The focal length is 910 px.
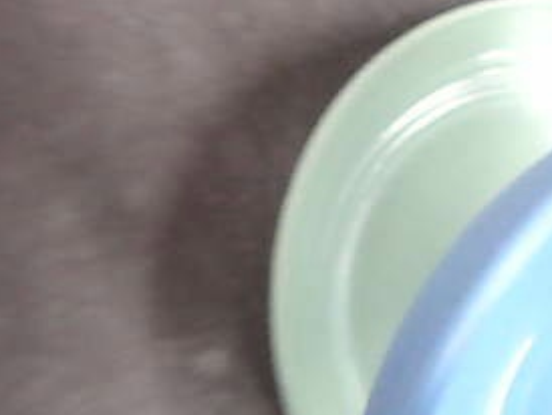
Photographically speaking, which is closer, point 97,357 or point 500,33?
point 97,357

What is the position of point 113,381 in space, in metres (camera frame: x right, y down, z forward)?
(-0.043, 0.047, 0.246)

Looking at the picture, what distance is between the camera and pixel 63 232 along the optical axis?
0.254 m

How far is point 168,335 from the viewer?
25.3 centimetres

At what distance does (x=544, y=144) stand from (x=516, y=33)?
37mm

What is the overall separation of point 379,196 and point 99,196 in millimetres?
80

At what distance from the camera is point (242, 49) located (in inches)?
11.11

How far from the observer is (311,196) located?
0.251 meters

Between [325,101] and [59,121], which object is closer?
[59,121]

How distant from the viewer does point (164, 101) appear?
272 mm

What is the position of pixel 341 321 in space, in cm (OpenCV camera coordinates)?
(1.8, 3.2, 25.6)

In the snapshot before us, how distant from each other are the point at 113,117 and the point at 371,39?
8.6cm

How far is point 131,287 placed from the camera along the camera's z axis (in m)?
0.255

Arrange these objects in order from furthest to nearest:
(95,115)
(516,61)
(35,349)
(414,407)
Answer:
1. (516,61)
2. (95,115)
3. (35,349)
4. (414,407)

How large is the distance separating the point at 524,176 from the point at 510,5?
18.2cm

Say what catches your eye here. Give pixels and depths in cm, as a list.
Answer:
- plate (399, 202): 27.4 cm

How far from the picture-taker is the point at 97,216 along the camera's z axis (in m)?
0.258

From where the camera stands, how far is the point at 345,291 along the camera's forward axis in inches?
10.21
